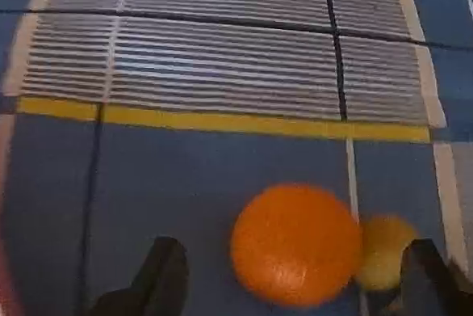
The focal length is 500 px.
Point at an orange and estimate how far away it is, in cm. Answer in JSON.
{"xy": [294, 248], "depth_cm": 13.3}
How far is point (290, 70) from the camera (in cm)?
19.8
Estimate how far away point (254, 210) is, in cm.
13.9
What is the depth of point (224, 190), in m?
0.169
